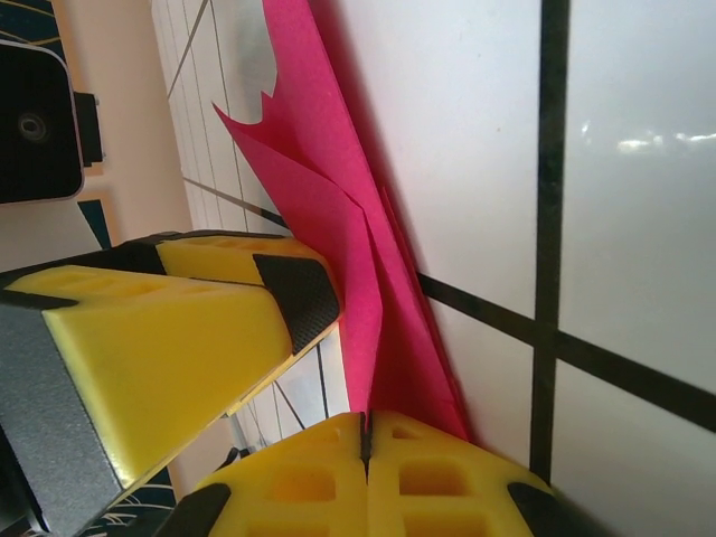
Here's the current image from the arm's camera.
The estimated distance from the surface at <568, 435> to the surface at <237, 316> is 5.8 cm.
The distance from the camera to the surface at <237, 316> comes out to 8.4 cm.
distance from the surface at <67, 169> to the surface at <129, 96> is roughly 52.8 cm
